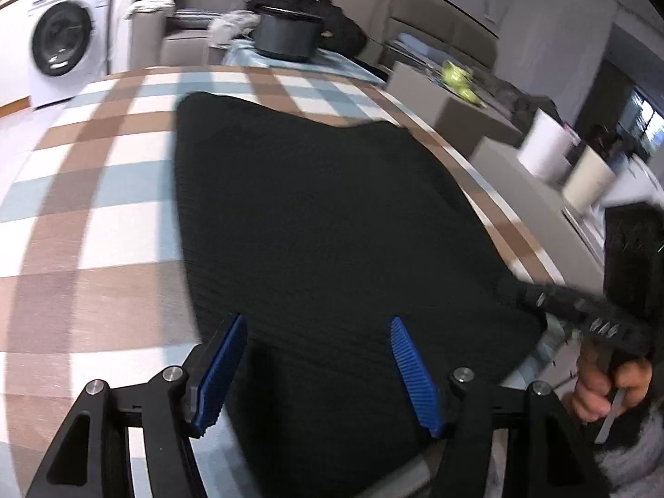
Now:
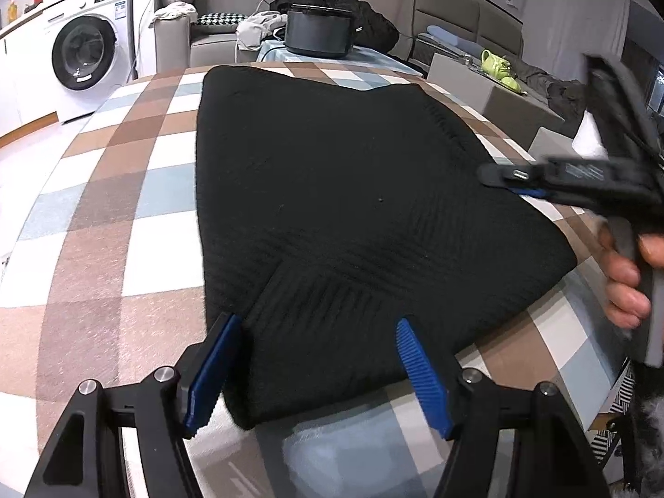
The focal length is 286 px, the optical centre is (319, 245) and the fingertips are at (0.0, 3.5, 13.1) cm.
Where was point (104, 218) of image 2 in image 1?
[71, 205]
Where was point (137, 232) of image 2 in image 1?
[101, 218]
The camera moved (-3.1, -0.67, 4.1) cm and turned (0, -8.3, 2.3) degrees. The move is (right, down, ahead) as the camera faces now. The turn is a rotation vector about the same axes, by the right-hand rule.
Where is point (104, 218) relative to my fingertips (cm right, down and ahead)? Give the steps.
Match in image 1: (71, 205)
Lens distortion: too large to triangulate
Depth ≈ 16.7 cm
Right of the camera ≈ -16.0 cm
Down from the camera ≈ -2.0 cm
From the fingertips = (right, down, depth) - fingertips = (-16.0, -2.0, 16.7) - (0.0, 3.5, 13.1) = (-16.0, -5.5, 3.6) cm
Between the fingers? no
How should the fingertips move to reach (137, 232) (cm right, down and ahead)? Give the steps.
Match in image 1: (101, 218)
Lens distortion: too large to triangulate
Depth ≈ 16.4 cm
Right of the camera ≈ -12.2 cm
Down from the camera ≈ -0.9 cm
From the fingertips = (right, down, depth) - fingertips = (-12.2, -0.9, 16.4) - (0.0, 3.5, 13.1) = (-12.2, -4.4, 3.3) cm
Between the fingers? no
